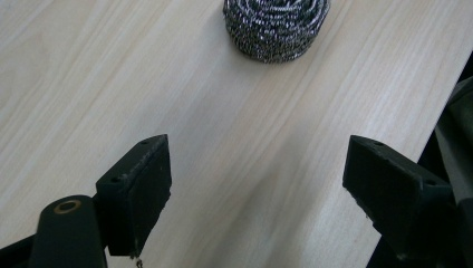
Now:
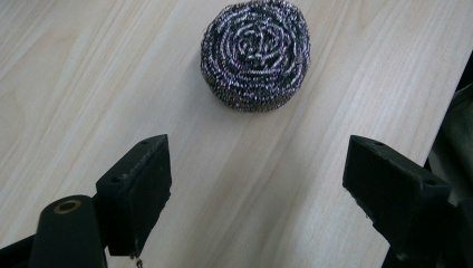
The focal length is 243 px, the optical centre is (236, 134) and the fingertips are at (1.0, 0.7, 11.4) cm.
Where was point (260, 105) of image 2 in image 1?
[278, 49]
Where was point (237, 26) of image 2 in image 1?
out of view
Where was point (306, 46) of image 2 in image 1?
out of view
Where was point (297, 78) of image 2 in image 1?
[317, 19]
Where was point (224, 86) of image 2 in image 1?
[246, 24]
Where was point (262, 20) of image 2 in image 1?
out of view
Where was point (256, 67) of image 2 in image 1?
[279, 3]
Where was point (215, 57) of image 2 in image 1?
out of view
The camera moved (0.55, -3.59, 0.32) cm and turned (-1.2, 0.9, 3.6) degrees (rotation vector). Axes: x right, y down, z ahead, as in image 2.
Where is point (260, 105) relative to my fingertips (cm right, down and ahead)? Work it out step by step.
In image 1: (278, 49)
Lens distortion: small
Without the rotation = (278, 49) rotated by (1.2, -0.9, -3.6) degrees = (269, 41)
Shift in y = 41 − 105 = -64 px
Pixels from centre = 41 − 134 = -93 px
Depth = (focal length × move down − pixels from centre × move ahead) / shift = (243 × (-3.59) − (-93) × 0.32) / (-64) = (-872.37 − (-29.76)) / (-64) = -842.61 / (-64) = 13.2 cm
Right of the camera = (x − centre x) × depth / focal length = (260 − 236) × 13.2 / 243 = 1.3 cm
Down from the camera = (y − centre y) × depth / focal length = (105 − 134) × 13.2 / 243 = -1.6 cm
Offset = (right, down, depth) − fingertips = (1.3, -1.6, 13.2) − (1.0, 0.7, 11.4) = (0.3, -2.3, 1.8) cm
Is that point where the fingertips would close? no
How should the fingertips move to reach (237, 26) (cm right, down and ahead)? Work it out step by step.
In image 1: out of view, so can't triangulate
Estimated depth ≈ 12.0 cm
Right of the camera = (x − centre x) × depth / focal length = (237 − 236) × 12.0 / 243 = 0.0 cm
Down from the camera = (y − centre y) × depth / focal length = (26 − 134) × 12.0 / 243 = -5.3 cm
Offset = (right, down, depth) − fingertips = (0.0, -5.3, 12.0) − (1.0, 0.7, 11.4) = (-1.0, -6.0, 0.6) cm
Is that point where the fingertips would close? no
